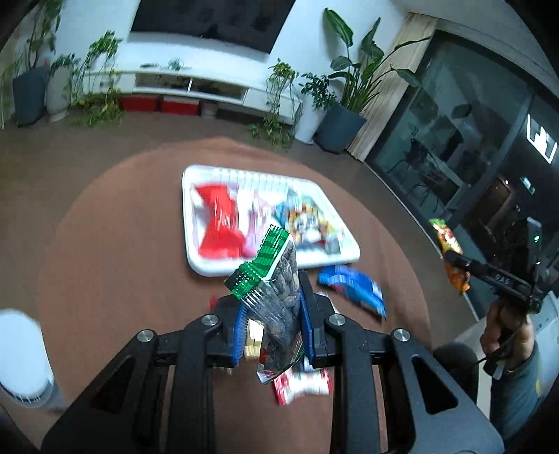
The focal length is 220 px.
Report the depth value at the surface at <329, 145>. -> 223.8 centimetres
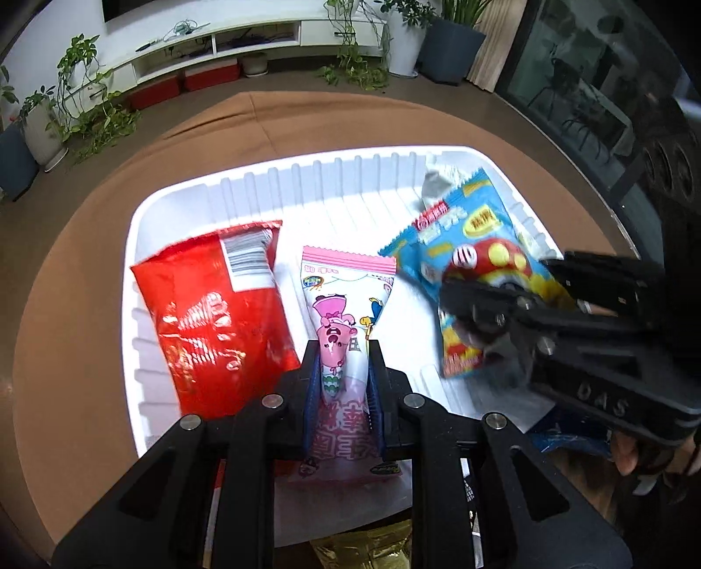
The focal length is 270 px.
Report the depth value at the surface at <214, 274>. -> 13.3 centimetres
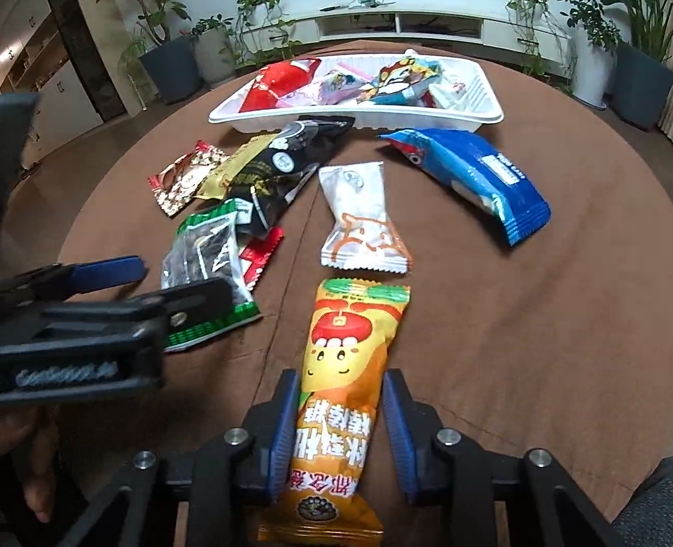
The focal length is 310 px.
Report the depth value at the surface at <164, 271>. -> 17.3 centimetres
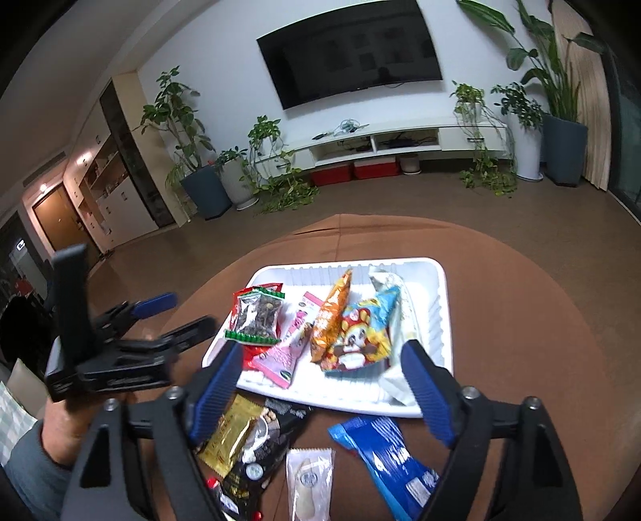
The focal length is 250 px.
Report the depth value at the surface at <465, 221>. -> 113.8 centimetres
